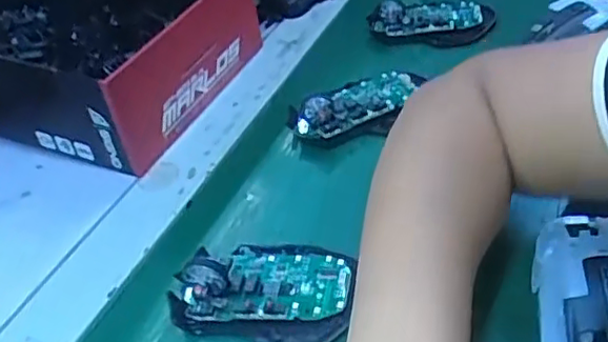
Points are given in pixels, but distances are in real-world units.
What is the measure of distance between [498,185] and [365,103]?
8.11 inches

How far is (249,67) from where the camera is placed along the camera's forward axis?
0.593 m

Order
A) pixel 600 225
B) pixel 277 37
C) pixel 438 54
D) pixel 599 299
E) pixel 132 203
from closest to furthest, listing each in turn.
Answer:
pixel 599 299 → pixel 600 225 → pixel 132 203 → pixel 438 54 → pixel 277 37

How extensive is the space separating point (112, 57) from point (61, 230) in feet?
0.568

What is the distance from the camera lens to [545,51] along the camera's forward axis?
1.124ft

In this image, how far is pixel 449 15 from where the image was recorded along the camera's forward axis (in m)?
0.585

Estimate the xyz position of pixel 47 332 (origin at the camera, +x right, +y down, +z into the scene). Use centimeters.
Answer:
(-15.0, 9.5, 42.3)

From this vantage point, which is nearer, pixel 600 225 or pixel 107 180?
pixel 600 225

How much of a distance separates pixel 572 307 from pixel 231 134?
0.305 m

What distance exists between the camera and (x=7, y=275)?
48.2 cm

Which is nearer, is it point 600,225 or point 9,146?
point 600,225

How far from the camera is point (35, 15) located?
62.1cm

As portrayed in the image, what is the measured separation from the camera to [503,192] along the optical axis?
1.062 ft

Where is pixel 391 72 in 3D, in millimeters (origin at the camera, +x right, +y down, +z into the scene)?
(73, -82, 534)

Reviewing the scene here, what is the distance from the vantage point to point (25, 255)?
19.64 inches

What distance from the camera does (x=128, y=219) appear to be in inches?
18.94

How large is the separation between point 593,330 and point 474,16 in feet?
1.121

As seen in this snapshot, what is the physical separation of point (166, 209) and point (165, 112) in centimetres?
8.5

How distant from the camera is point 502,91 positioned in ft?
1.100

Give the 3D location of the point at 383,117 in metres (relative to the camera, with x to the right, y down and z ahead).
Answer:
(0.062, -0.041, 0.503)

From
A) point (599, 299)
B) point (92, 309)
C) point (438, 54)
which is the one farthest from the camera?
point (438, 54)

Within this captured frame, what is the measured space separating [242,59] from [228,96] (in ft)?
0.163

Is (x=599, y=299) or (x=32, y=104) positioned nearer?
(x=599, y=299)
